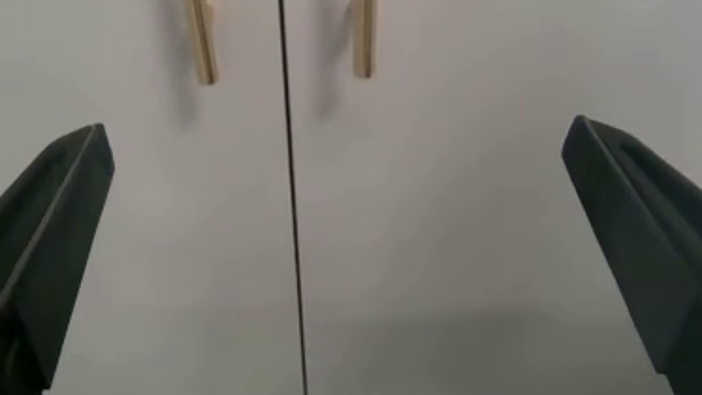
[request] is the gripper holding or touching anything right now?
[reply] No, the jaws are open with nothing between them, and they don't appear to be touching anything.
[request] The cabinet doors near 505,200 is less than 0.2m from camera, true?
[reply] no
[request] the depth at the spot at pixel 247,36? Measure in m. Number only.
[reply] 0.298
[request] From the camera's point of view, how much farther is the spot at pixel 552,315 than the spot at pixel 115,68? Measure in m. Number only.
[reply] 0.214
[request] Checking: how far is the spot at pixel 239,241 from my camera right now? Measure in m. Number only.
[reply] 0.406
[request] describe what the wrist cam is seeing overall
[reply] Two dark gripper fingers come in from the left and right edges, spread wide apart. Behind them is a plain pale surface split by a thin dark vertical gap, with a gold-toned bar handle on each side of the gap near the top. Soft shadows fall on the surface beside the handles and toward the bottom.
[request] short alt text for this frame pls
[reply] Open gripper facing pale cabinet doors with gold handles
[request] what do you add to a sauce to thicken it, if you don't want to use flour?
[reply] A cornstarch slurry
